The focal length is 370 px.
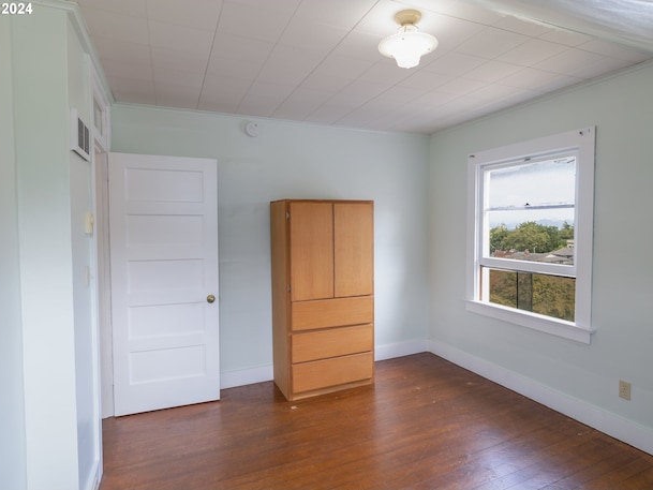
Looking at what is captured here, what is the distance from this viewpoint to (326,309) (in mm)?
3400

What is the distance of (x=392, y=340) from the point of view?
4358 mm

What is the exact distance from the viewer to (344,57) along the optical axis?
231cm

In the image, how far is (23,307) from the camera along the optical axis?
1657 mm

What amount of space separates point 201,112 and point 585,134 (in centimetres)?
314

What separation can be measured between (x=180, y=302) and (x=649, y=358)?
3454mm

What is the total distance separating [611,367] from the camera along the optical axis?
8.77ft

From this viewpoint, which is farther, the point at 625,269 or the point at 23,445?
the point at 625,269

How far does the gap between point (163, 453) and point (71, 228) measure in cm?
169

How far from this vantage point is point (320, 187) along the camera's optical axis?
3916 millimetres

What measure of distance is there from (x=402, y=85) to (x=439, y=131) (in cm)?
162

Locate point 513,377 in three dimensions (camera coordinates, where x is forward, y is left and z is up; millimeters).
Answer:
(3429, -1712, -1220)

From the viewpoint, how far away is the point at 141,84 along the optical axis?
2.72 metres

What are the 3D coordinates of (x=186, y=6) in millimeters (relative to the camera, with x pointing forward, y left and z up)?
(1758, 660, 1118)

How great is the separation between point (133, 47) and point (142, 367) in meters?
2.38

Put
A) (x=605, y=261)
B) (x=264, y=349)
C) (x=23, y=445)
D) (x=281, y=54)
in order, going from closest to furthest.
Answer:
(x=23, y=445), (x=281, y=54), (x=605, y=261), (x=264, y=349)

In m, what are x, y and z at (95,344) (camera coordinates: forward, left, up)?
(2.23, 1.37, -0.59)

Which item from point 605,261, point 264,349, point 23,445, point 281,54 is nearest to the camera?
point 23,445

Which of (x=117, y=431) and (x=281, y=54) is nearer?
(x=281, y=54)

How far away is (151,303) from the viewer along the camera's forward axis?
3108 millimetres

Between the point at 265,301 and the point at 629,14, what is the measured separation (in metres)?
3.22

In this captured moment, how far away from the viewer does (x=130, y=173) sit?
2.99 meters

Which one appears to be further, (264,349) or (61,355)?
(264,349)
